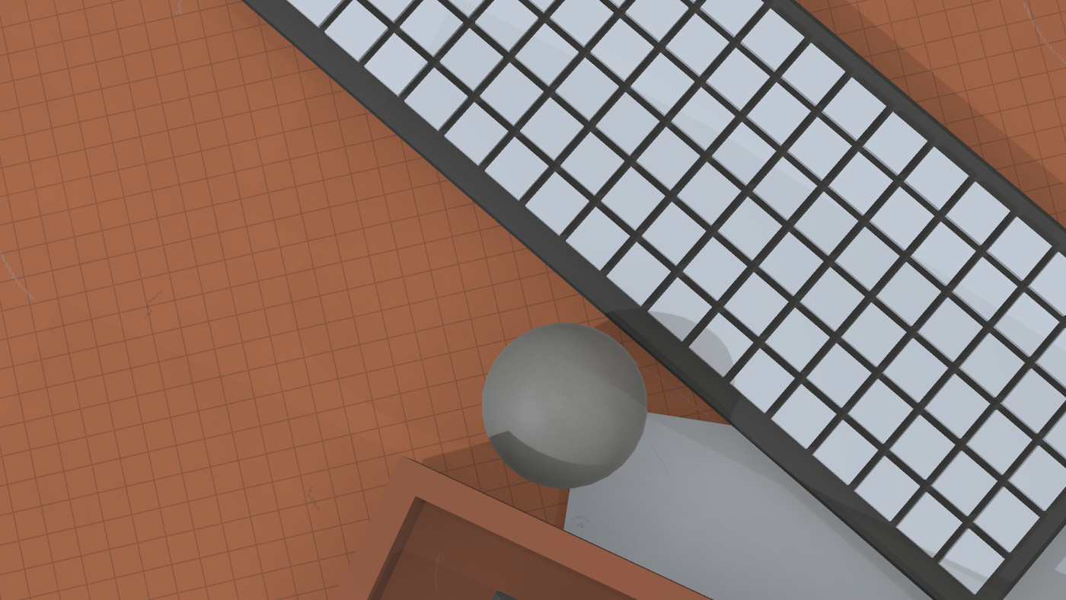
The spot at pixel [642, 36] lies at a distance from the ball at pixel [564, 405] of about 14.4 centimeters.
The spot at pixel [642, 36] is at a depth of 66.8 centimeters.
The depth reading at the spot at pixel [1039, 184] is 67.9 centimeters.
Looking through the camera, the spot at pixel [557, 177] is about 65.9 centimeters away.
